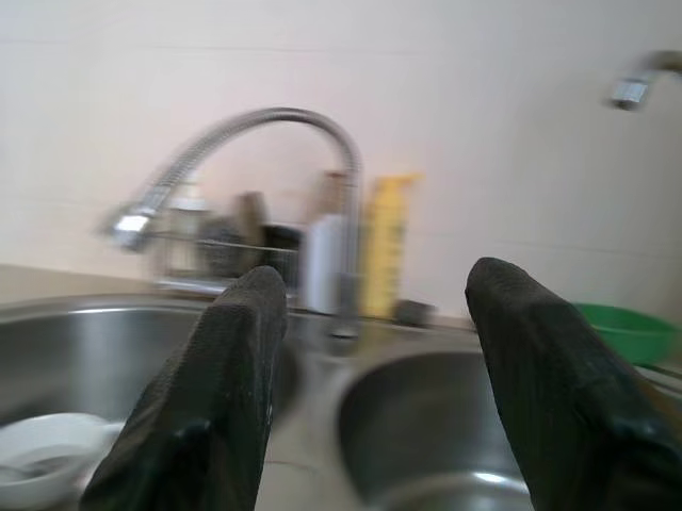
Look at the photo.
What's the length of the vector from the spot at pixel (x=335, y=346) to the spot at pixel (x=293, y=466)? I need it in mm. 210
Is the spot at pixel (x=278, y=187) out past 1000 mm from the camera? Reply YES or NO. NO
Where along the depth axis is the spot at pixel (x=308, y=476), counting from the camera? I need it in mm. 278
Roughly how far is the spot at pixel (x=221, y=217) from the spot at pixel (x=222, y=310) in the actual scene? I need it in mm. 538
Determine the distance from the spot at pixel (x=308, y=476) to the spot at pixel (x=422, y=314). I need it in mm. 337
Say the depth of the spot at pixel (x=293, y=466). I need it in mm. 287
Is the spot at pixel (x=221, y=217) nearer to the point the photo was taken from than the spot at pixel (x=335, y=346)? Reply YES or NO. NO
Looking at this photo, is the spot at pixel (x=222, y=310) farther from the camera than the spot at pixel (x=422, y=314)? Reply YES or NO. NO
